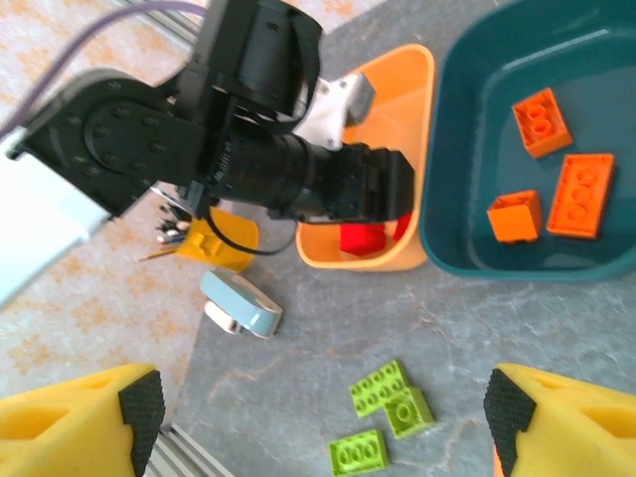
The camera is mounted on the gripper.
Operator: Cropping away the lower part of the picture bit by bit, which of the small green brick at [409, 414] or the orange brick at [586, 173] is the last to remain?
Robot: The orange brick.
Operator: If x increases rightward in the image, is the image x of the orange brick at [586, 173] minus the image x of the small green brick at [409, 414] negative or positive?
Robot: Positive.
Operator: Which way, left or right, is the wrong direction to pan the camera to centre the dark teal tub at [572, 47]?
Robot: Left.
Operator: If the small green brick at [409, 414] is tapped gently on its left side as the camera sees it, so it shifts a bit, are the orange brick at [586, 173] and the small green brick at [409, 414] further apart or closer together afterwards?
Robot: Closer together.
